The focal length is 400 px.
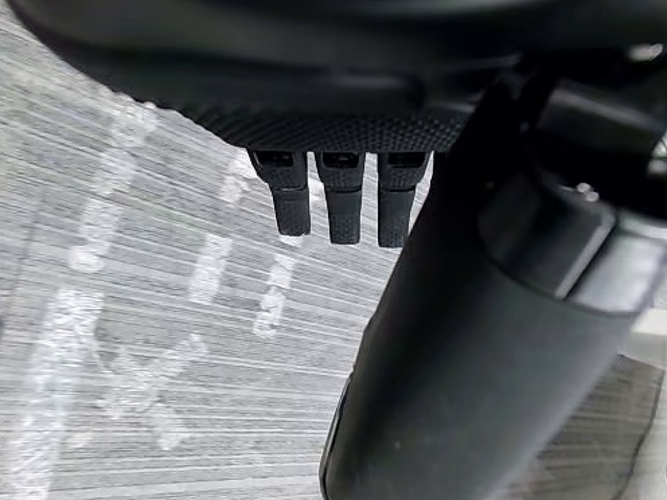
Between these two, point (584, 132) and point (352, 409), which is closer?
point (584, 132)

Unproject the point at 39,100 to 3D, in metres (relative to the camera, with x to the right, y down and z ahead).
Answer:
(-0.347, -0.177, 0.515)

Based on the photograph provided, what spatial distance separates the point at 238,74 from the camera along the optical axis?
4.9 centimetres

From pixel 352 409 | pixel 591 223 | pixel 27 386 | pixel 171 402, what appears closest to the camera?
pixel 591 223

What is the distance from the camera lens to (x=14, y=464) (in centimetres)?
50.4

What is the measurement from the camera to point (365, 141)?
84 mm

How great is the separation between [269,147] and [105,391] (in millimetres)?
593

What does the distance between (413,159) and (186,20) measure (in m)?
0.083

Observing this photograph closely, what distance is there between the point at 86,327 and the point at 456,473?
600mm

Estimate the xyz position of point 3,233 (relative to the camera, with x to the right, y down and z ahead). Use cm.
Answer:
(-38.0, -1.8, 49.9)

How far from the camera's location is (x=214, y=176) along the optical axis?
633 millimetres

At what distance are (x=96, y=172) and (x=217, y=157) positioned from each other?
15.9cm

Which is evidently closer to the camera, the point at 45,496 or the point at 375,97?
the point at 375,97

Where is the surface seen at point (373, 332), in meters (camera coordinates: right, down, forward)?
(0.006, 0.013, 0.061)

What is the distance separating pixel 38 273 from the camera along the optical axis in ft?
1.706

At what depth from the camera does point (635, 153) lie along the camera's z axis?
4.1cm

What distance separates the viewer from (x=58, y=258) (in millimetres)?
532

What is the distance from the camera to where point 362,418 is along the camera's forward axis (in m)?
0.063

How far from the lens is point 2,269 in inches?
19.63

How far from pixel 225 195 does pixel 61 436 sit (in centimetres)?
38.5

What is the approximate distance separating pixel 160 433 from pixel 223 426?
9.1cm

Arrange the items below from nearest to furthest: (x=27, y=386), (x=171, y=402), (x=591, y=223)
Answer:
(x=591, y=223) < (x=27, y=386) < (x=171, y=402)

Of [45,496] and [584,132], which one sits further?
[45,496]
